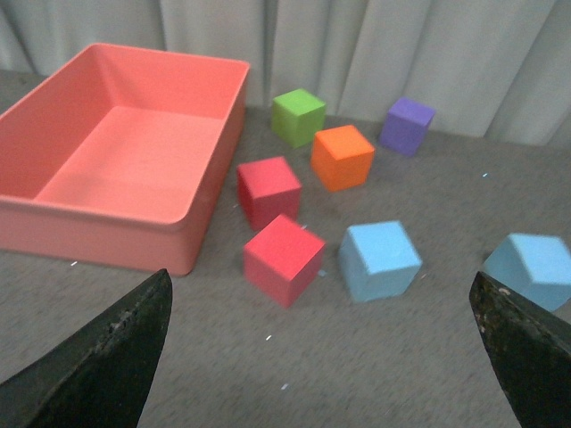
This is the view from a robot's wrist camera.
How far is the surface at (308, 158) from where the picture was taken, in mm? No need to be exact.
Approximately 554 millimeters
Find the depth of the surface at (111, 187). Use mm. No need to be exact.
Approximately 473 millimeters
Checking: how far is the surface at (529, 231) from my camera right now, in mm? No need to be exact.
Approximately 485 millimeters
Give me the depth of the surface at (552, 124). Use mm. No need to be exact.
Approximately 602 millimeters
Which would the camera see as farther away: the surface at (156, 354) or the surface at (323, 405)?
The surface at (323, 405)
